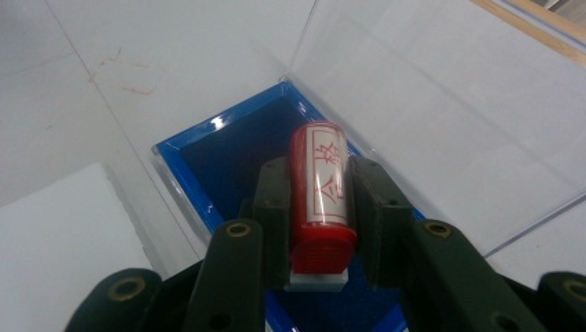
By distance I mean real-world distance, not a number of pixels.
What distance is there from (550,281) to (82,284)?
16.1cm

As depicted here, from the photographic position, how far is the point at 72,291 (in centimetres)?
12.8

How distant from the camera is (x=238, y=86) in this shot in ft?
0.645

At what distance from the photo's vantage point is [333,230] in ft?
0.269

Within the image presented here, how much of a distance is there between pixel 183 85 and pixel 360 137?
0.118m

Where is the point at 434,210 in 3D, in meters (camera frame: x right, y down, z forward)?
(0.076, 0.024, 0.160)

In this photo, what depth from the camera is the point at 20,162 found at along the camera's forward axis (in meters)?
0.159

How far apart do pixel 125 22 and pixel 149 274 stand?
0.226 meters

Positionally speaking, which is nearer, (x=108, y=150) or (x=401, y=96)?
(x=108, y=150)

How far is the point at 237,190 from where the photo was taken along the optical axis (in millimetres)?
141

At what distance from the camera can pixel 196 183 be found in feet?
0.465

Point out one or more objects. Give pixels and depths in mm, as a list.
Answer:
- red cylindrical stamp (319, 201): 86 mm

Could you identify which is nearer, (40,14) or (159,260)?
(159,260)

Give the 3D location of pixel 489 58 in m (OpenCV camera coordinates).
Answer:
(0.150, -0.081, 0.226)

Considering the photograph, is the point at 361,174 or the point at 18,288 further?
the point at 18,288

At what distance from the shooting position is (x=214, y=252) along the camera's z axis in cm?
6.2

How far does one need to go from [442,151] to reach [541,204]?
58mm

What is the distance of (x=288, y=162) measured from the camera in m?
0.106
